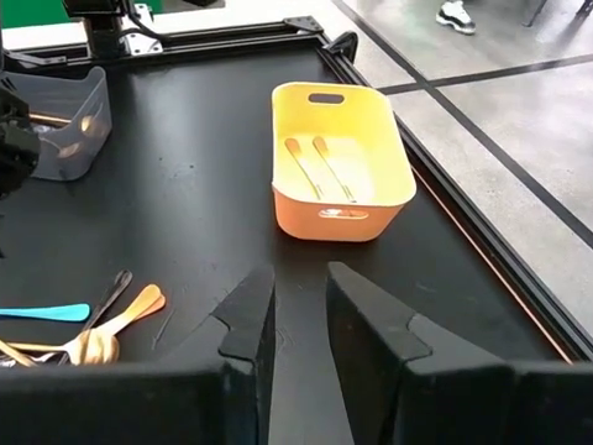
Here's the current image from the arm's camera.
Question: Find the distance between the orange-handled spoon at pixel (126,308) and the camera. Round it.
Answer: 0.39 metres

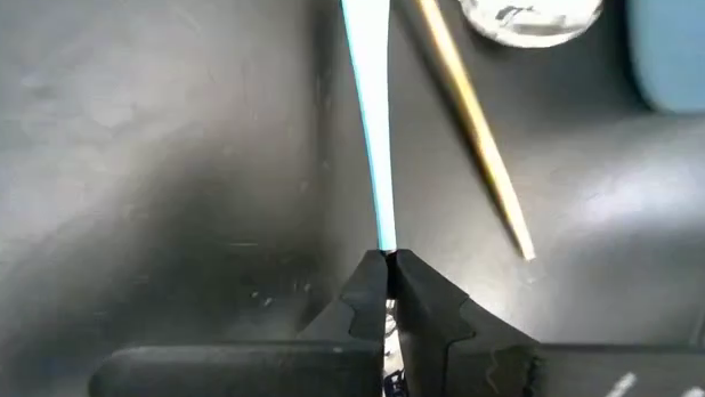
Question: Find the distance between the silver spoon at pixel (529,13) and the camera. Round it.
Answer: 0.14 metres

